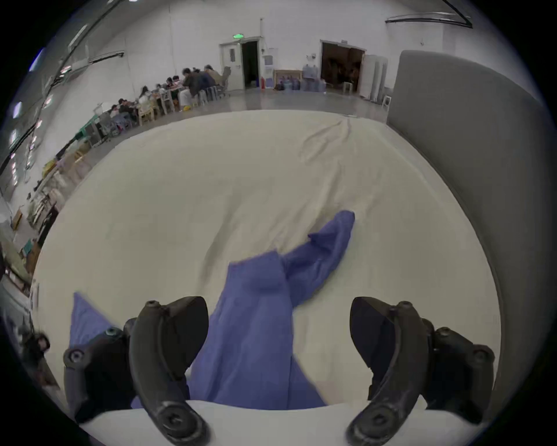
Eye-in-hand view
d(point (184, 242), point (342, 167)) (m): 0.401
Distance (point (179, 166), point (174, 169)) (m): 0.020
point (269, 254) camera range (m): 0.240
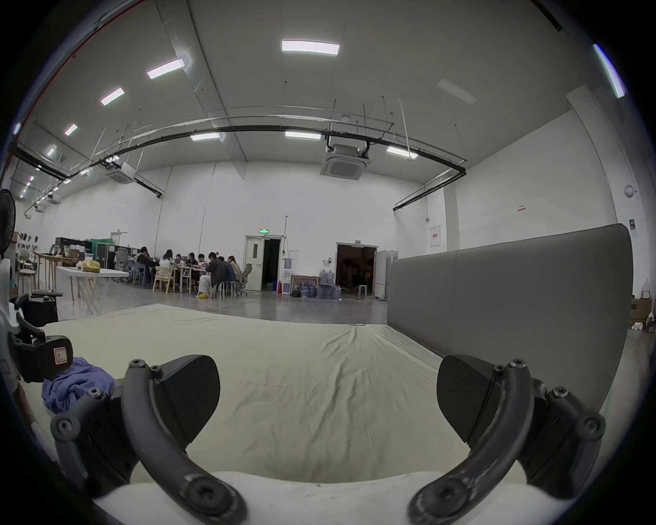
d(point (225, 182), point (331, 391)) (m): 8.456
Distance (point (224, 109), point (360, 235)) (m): 6.544
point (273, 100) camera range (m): 3.860
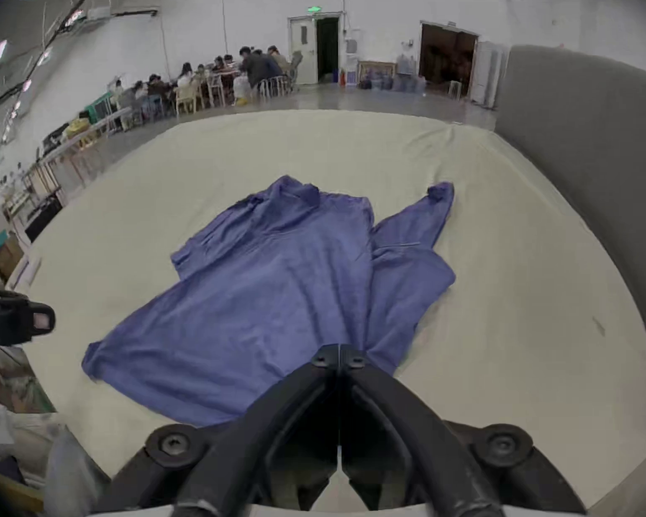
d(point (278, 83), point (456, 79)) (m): 5.157
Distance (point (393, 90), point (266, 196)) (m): 6.122
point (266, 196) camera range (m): 0.462
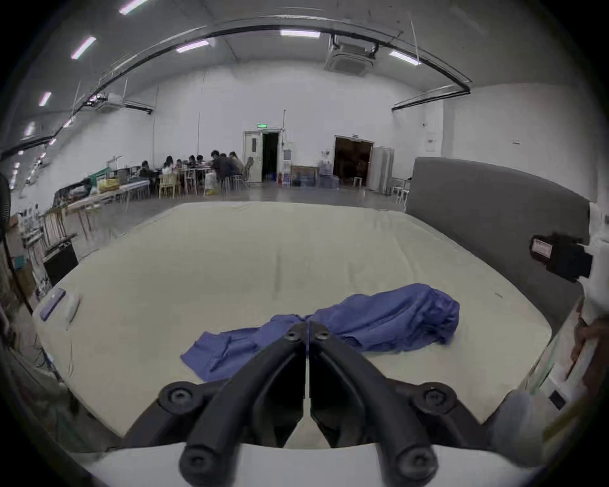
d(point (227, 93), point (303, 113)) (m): 3.160
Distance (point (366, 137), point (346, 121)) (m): 1.040
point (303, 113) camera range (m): 5.709
